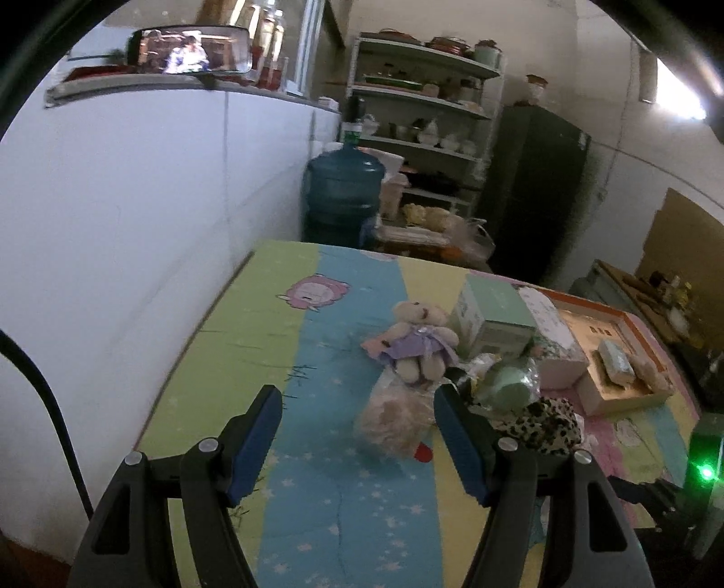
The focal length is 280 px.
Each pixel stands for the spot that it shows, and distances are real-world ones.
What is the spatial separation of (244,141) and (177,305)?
265 millimetres

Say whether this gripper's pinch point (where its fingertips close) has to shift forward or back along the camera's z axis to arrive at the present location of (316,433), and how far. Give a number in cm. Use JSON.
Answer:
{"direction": "forward", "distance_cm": 7.8}

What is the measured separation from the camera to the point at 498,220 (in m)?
1.706

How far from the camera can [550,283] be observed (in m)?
1.952

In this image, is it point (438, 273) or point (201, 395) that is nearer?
point (201, 395)

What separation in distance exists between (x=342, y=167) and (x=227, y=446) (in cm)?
89.8

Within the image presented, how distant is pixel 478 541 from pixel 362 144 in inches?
83.90

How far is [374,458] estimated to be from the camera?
197 millimetres

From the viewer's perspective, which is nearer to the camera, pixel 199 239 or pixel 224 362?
pixel 224 362

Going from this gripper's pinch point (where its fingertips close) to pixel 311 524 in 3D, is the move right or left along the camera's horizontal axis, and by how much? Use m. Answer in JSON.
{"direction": "left", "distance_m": 0.033}

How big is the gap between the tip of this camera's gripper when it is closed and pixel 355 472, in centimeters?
10.0

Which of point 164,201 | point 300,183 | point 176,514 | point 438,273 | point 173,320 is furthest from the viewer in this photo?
point 300,183

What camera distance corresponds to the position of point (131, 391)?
0.171m

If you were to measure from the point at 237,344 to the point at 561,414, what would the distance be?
0.321m

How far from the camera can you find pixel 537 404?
0.197m

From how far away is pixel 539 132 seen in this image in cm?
122.8

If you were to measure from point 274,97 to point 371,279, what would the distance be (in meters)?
0.402

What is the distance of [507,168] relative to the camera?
1.548m

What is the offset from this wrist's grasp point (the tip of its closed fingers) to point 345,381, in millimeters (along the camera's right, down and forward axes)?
(-13, 26, 122)

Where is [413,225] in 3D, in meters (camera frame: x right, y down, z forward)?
(0.250, -0.421, 1.234)

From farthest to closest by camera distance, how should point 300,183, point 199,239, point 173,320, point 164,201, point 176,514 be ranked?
point 300,183 > point 199,239 > point 173,320 > point 164,201 > point 176,514

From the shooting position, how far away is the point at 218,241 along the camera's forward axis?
0.329m

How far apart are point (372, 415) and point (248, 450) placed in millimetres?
119

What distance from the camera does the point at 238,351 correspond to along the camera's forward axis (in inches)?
10.38

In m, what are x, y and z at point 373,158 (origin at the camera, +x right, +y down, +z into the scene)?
(0.049, -0.544, 0.848)

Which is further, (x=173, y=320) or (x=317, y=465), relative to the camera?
(x=173, y=320)

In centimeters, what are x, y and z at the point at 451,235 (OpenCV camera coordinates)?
(37.2, -32.7, 105.6)
